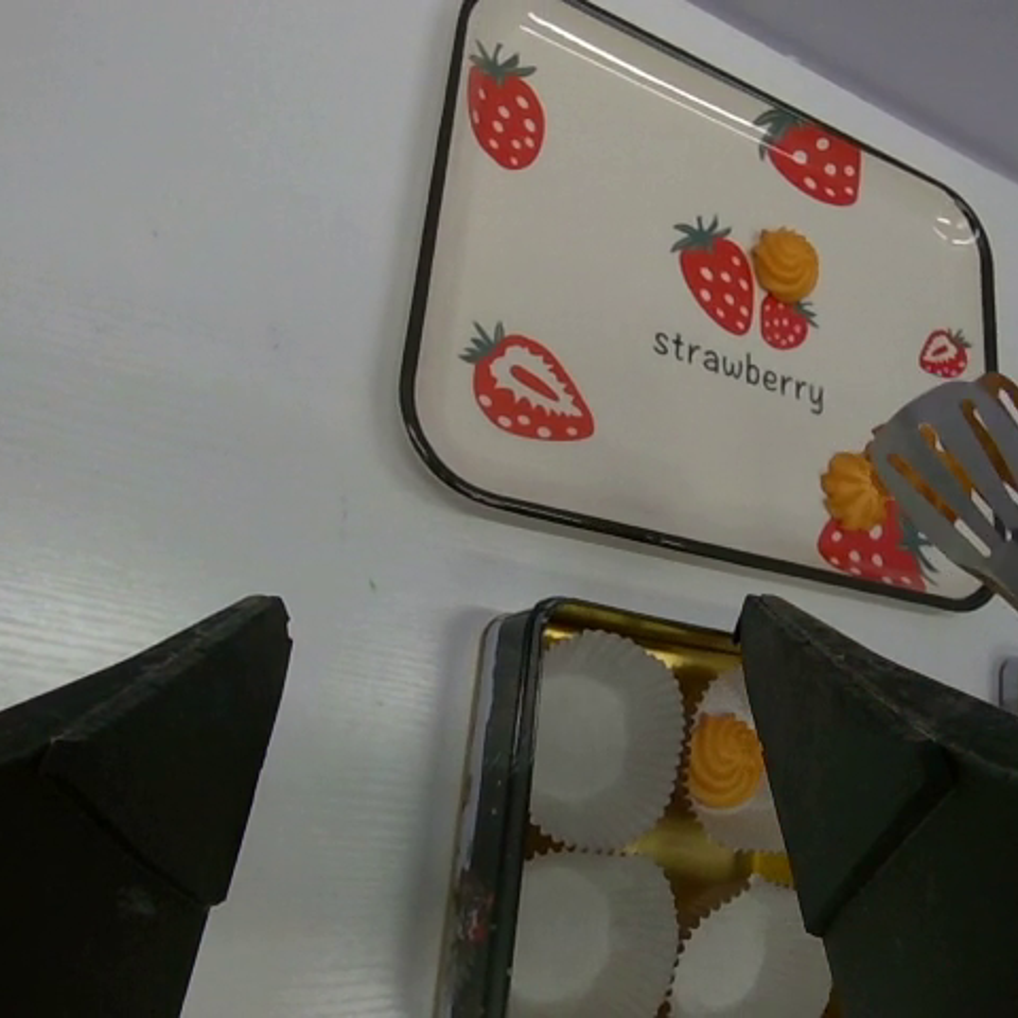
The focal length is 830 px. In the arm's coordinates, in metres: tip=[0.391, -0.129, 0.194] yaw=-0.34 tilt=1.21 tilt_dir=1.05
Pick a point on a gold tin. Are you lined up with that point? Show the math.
Gold tin: pixel (497, 849)
Going straight down, the gripper lands at: (315, 688)
Gap right in the image ≈ 0.056 m
Gap up in the image ≈ -0.054 m
Image right, in the arm's axes = (cos(yaw), sin(yaw)) = (cos(-0.34), sin(-0.34)) = (0.943, -0.333)
Image up, in the arm's axes = (-sin(yaw), cos(yaw)) = (0.333, 0.943)
Move = gap right × image right + gap up × image up = 0.056 × (0.943, -0.333) + (-0.054) × (0.333, 0.943) = (0.035, -0.070) m
Target = tip + move = (0.391, -0.129) + (0.035, -0.070) = (0.426, -0.199) m
Distance to move = √(0.035² + (-0.070)²) = 0.078 m
Lined up (within 0.02 m)? 0.078 ≥ 0.02, so no
